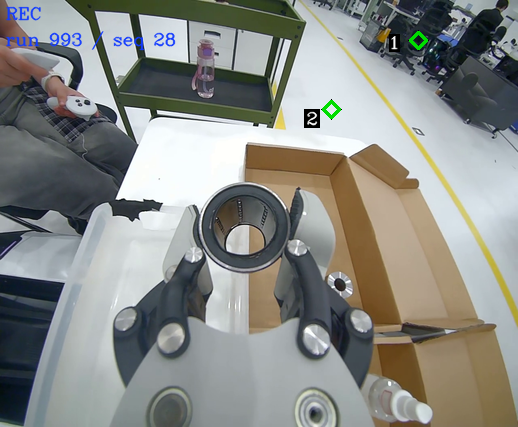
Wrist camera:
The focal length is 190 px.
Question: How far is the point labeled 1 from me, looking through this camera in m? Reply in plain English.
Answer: From the lens, the point labeled 1 is about 2.79 metres away.

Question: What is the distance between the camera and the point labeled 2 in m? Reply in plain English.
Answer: The depth of the point labeled 2 is 1.80 metres.

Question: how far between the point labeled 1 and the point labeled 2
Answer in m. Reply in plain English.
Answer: Between the point labeled 1 and the point labeled 2, the distance is 2.84 metres.

